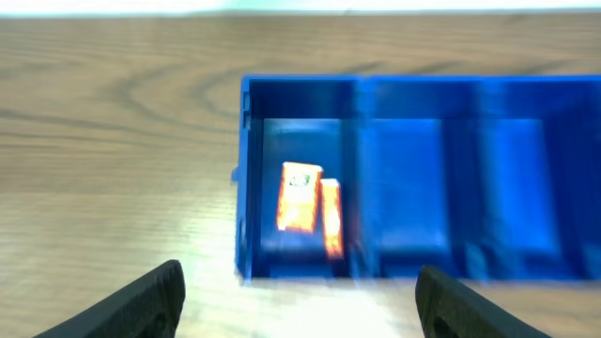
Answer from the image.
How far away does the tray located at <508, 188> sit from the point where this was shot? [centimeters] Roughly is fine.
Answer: I'd estimate 30 cm.
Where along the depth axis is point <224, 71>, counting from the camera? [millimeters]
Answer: About 333 mm from the camera.
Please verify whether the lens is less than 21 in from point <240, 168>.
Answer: Yes
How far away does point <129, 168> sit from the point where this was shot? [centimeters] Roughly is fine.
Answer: 31 cm.
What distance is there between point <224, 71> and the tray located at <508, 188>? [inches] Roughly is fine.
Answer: Roughly 13 in in a straight line.
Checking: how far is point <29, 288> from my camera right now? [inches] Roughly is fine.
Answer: Point <29, 288> sits about 11 in away.
